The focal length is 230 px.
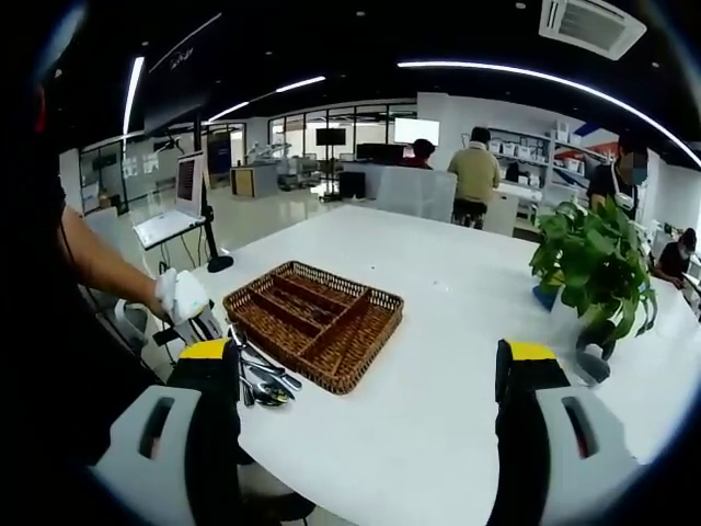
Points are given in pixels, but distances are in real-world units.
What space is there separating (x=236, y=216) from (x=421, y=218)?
12.388 feet

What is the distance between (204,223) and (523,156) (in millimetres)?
5402

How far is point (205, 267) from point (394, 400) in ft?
2.39

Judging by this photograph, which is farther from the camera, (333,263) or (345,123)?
(345,123)

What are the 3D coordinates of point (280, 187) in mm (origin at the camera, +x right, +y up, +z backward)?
(-2067, 1412, -5488)

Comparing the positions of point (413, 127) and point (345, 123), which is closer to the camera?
point (413, 127)

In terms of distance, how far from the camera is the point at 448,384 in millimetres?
345

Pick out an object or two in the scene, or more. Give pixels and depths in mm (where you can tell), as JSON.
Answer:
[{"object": "basket", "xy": [379, 302], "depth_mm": 548}, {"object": "plant", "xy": [592, 258]}, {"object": "white glove", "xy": [179, 294], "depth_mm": 238}]

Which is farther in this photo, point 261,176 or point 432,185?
point 261,176

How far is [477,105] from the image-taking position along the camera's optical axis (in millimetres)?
4048

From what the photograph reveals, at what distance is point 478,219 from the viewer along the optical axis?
247.4 centimetres

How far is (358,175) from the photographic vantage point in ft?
15.34

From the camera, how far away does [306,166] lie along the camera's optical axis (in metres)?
5.62

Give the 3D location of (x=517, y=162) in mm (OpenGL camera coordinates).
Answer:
(3405, 1784, -4046)

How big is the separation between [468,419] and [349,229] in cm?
88.1

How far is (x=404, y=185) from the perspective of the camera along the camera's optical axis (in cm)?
131.8

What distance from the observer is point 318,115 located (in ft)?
18.23

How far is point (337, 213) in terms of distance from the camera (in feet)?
4.19
